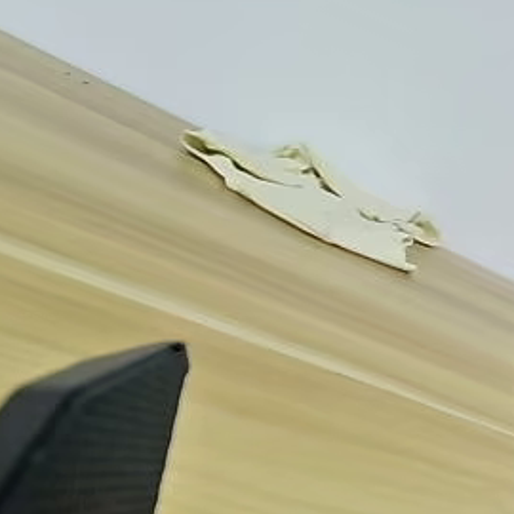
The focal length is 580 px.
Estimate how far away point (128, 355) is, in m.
0.083
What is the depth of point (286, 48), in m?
0.552
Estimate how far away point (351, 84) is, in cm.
57.4
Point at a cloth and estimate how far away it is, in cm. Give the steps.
Position in the image: (288, 181)
Edge pixels: (199, 129), (408, 246)
Size in the image = sqrt((408 - 199)^2 + (246 - 129)^2) = 240 px
Actual size: about 23.7 cm
Distance = focal length * actual size / size in the image = 580 * 23.7 / 240 = 57.3 cm
